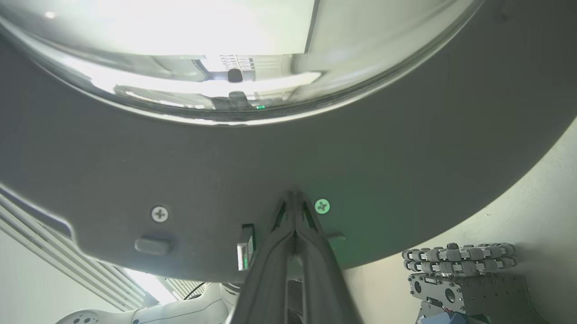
Camera distance of point (502, 271)?
1) 1942mm
2) 333mm
3) 1079mm
4) 599mm
2)
From the camera, how far is point (525, 195)?
1) 359mm
2) 753mm
3) 1579mm
4) 3313mm
1)
What depth would a depth sensor at the camera report for point (501, 267)?
1) 1182mm
2) 330mm
3) 625mm
2)
need distance point (502, 271) to point (533, 203)
1) 65mm
2) 125mm
2)
